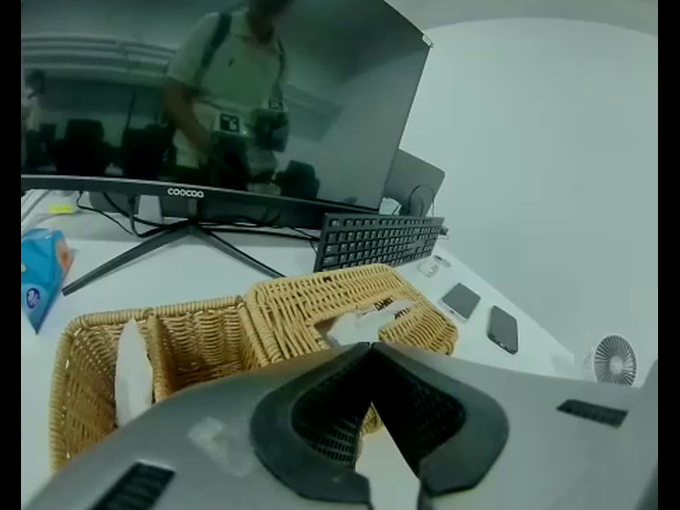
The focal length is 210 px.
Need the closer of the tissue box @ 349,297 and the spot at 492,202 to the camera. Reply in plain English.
Looking at the tissue box @ 349,297 and the spot at 492,202, what sits nearer the lens is the tissue box @ 349,297.
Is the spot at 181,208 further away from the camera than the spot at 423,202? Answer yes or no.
no
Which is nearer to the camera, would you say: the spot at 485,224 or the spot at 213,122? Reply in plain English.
Checking the spot at 485,224 against the spot at 213,122, the one with less depth is the spot at 213,122.
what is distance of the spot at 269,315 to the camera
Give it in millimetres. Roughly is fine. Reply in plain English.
The camera's distance to the spot at 269,315 comes out to 150 mm.
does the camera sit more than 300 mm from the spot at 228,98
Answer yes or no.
no
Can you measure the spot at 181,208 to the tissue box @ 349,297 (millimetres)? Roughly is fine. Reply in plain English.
The actual distance between the spot at 181,208 and the tissue box @ 349,297 is close to 336 mm.
